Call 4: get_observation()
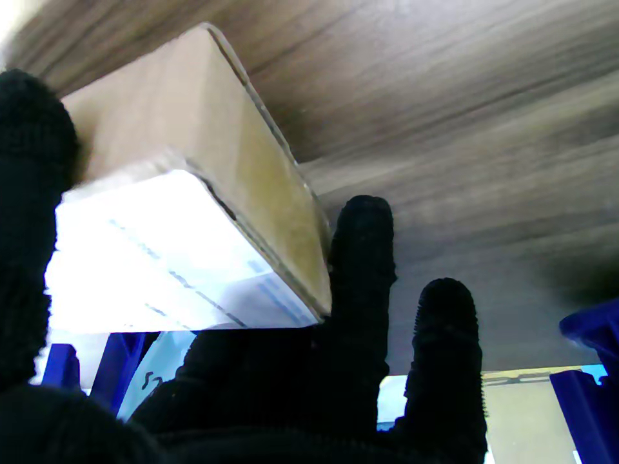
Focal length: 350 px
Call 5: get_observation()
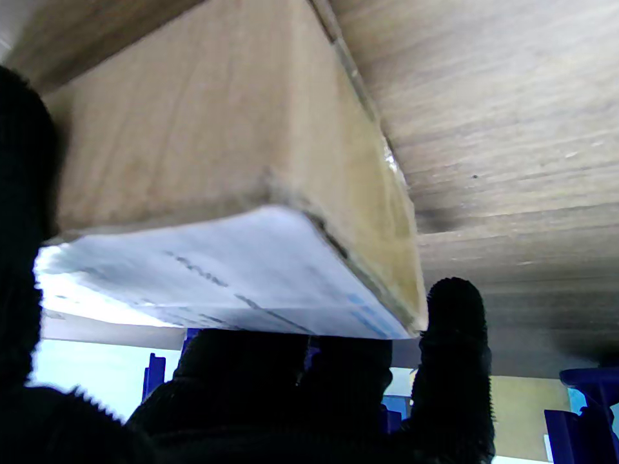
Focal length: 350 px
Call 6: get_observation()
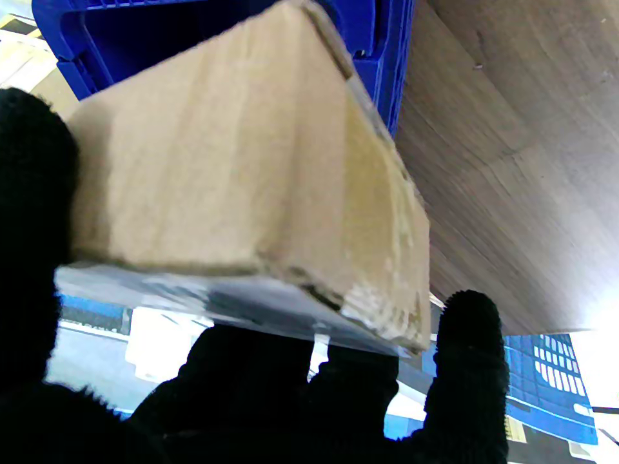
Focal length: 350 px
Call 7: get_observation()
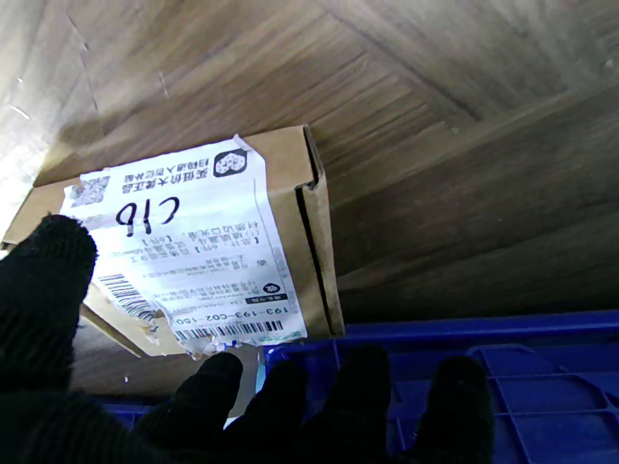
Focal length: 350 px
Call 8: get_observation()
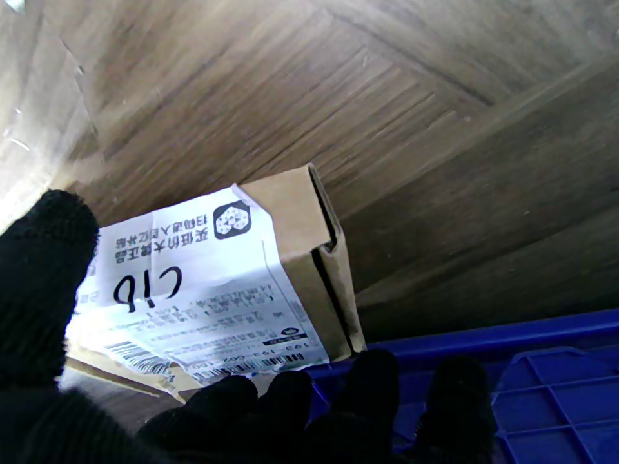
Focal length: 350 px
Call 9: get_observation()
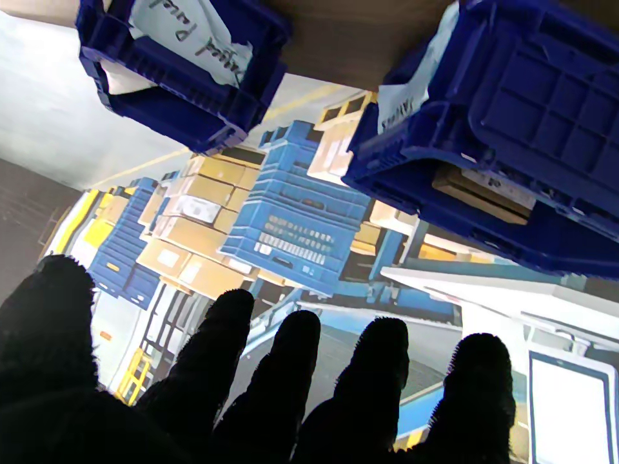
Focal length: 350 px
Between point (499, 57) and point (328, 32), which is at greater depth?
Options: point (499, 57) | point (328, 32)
point (328, 32)
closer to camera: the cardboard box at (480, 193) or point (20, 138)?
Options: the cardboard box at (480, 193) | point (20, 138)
the cardboard box at (480, 193)
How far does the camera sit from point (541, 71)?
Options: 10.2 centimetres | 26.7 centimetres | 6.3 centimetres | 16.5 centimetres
26.7 centimetres
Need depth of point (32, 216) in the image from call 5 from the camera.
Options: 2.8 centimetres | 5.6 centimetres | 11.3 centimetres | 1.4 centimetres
5.6 centimetres
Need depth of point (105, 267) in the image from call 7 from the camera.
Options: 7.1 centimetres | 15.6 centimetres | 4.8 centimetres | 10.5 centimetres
10.5 centimetres
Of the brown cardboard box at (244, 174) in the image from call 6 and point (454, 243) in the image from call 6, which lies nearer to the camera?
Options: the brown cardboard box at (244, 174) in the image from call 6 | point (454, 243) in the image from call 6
the brown cardboard box at (244, 174) in the image from call 6
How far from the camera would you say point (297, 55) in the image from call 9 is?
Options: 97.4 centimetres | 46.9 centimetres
46.9 centimetres
